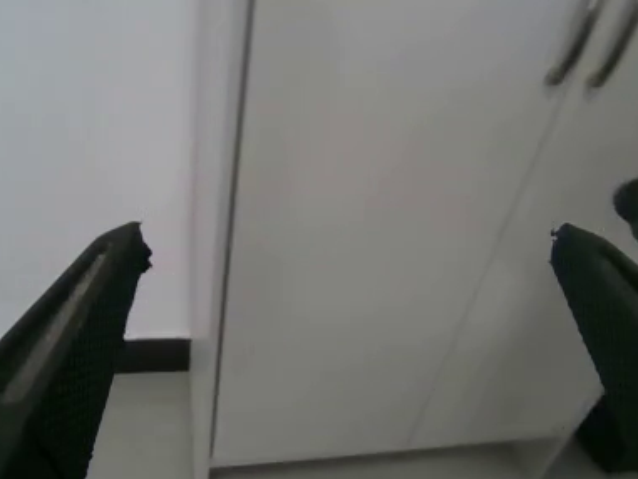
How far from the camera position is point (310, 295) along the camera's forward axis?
0.415 metres

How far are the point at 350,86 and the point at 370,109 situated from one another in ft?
0.068

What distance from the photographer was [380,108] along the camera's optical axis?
33.9 cm

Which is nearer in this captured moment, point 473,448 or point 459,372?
point 459,372

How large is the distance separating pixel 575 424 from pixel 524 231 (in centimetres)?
35.1

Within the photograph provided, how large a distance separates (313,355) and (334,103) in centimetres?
22.4

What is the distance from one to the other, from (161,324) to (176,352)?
0.157 feet

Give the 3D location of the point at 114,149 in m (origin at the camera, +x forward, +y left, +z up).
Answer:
(0.547, 0.207, 0.090)

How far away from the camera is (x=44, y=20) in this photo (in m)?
0.474

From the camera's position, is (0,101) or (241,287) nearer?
(241,287)

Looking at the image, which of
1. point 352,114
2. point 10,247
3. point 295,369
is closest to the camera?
point 352,114

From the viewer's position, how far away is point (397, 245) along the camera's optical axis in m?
0.405

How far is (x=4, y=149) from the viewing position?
52.1 cm

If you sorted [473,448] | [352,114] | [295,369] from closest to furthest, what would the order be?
[352,114] < [295,369] < [473,448]

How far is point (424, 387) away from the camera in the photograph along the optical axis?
0.526 m

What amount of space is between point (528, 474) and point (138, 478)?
0.496 meters

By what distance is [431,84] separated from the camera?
1.114 ft

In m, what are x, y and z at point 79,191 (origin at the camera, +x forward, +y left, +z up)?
(0.562, 0.251, 0.049)

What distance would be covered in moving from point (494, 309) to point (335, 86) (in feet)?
0.838

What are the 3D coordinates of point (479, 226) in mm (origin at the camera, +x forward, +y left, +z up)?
(409, -120, 9)

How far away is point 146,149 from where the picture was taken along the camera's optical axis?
0.554 meters

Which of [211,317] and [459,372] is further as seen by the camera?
[459,372]

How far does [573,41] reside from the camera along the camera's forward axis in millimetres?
347
